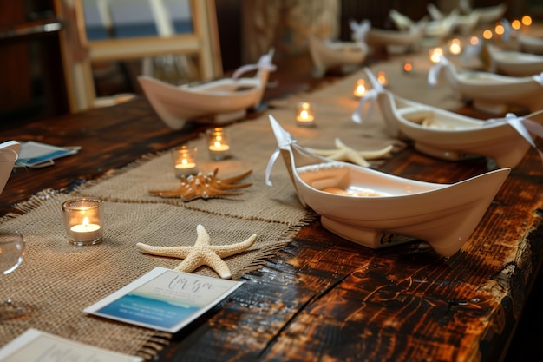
> Determine the distance from the glass votive holder near column 83, row 220 to the white paper card near column 164, row 299. (in inches)
8.1 in.
> How long is the small starfish near column 201, row 253? (in inches)
5.0 in.
> From this photo, how wide is the glass votive holder near column 83, row 220? (in inches)
2.2 in.
> Give the depth of the glass votive holder near column 83, row 220 relative to the camera. (in inches)
45.6 in.
> Distance of the small starfish near column 201, row 253 from the lens? (in inches)
42.7 in.
